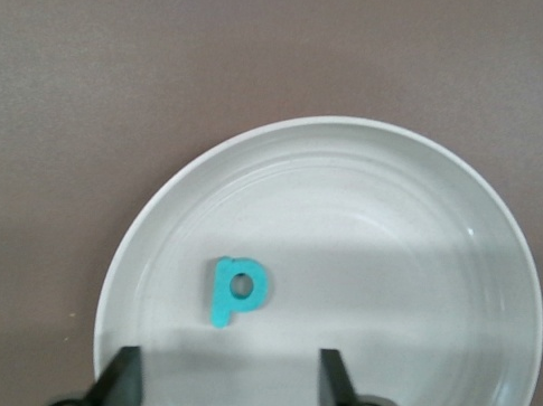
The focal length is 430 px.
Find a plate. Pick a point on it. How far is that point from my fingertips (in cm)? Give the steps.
Where the fingertips would meet: pixel (232, 369), depth: about 16.4 cm
Plate: pixel (404, 279), depth: about 20.7 cm
Forward = object depth - fingertip depth = 20.7 - 16.4 = 4.3 cm
Right of the fingertips: about 7.9 cm
Down from the fingertips: about -2.8 cm
Distance = sqrt(forward^2 + right^2 + down^2) = sqrt(4.3^2 + 7.9^2 + (-2.8)^2) = 9.4 cm
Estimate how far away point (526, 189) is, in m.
0.21
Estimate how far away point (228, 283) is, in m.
0.19
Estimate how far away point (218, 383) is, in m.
0.20
